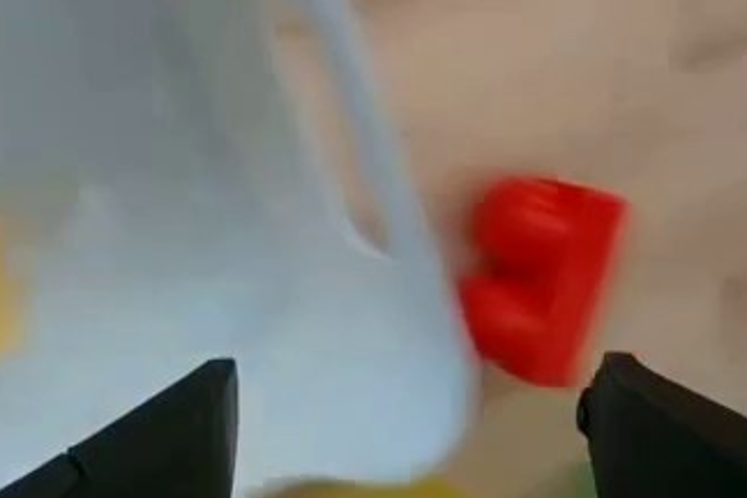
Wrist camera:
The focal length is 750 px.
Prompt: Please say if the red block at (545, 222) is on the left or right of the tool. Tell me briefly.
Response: Right, I think.

